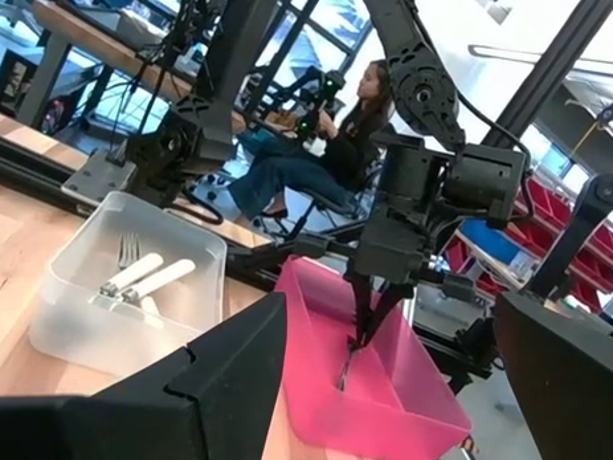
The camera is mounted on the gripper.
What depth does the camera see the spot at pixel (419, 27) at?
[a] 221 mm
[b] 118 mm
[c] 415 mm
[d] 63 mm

c

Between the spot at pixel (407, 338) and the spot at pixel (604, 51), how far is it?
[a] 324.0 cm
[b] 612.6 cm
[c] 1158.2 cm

a

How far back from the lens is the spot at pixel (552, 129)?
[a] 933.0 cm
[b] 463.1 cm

b

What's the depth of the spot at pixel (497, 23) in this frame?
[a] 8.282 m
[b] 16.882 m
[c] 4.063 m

c

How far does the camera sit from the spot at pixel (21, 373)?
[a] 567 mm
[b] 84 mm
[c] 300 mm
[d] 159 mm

c

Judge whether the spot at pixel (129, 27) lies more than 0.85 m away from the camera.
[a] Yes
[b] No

a

